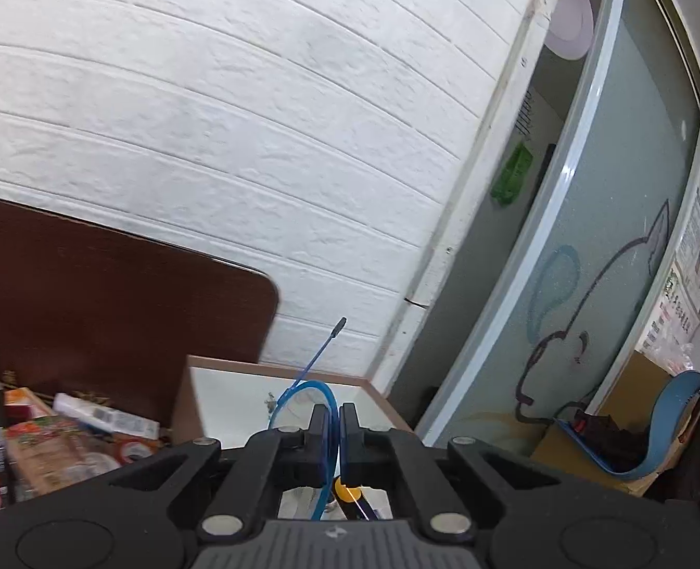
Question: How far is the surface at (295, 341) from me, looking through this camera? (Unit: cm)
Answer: 53.5 centimeters.

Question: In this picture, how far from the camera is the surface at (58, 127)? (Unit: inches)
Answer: 12.0 inches.

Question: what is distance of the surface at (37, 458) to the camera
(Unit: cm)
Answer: 22.2 centimeters.

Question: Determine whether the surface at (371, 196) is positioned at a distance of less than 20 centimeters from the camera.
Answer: No.

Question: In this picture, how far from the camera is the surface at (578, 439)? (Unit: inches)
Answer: 29.1 inches.

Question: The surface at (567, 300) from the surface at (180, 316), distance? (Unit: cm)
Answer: 75.1 centimeters.

